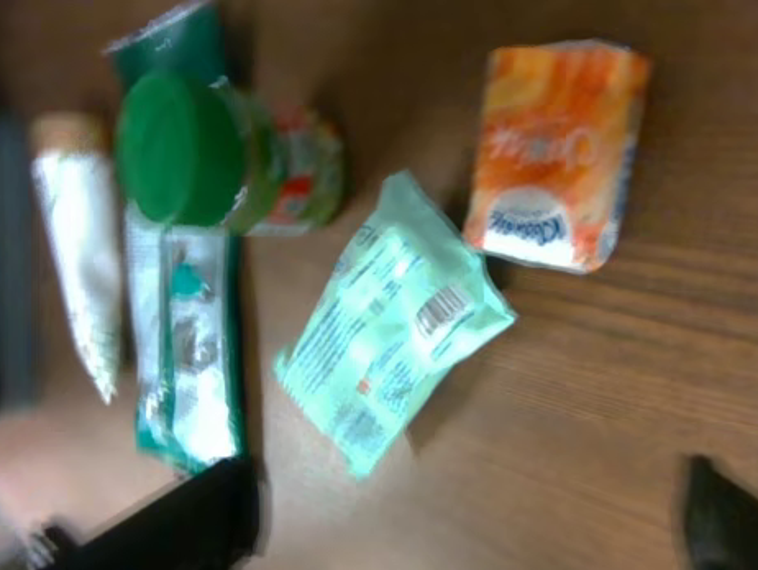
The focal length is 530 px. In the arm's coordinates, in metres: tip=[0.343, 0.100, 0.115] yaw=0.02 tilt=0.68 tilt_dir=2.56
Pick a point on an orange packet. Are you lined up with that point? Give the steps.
Orange packet: pixel (565, 87)
Where the gripper would land if it went straight down: (644, 370)
Error right in the image ≈ -0.022 m
Error up in the image ≈ 0.099 m
Image right, in the arm's axes = (cos(yaw), sin(yaw)) = (cos(0.02), sin(0.02)) = (1.000, 0.020)
Image up, in the arm's axes = (-sin(yaw), cos(yaw)) = (-0.020, 1.000)
Move = error right * image right + error up * image up = -0.022 * (1.000, 0.020) + 0.099 * (-0.020, 1.000) = (-0.024, 0.099) m
Goal = tip + move = (0.343, 0.100) + (-0.024, 0.099) = (0.319, 0.199) m
Length of the move = sqrt((-0.024)^2 + 0.099^2) = 0.102 m
Lined up (within 0.02 m)? 0.102 >= 0.02, so no
